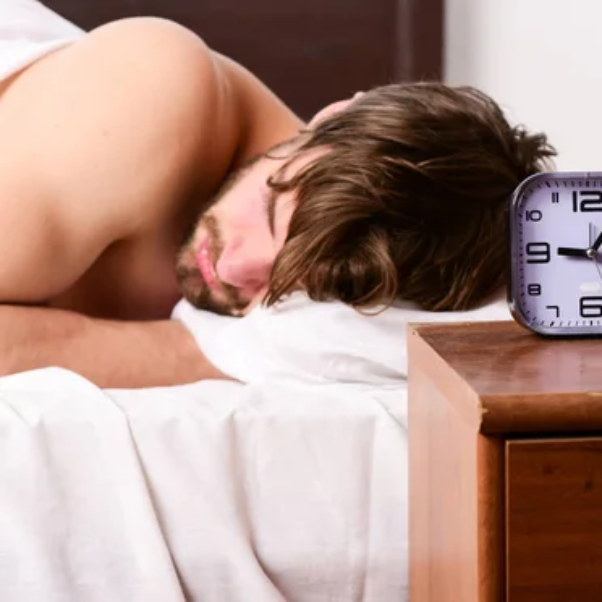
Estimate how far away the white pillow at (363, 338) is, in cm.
206.6
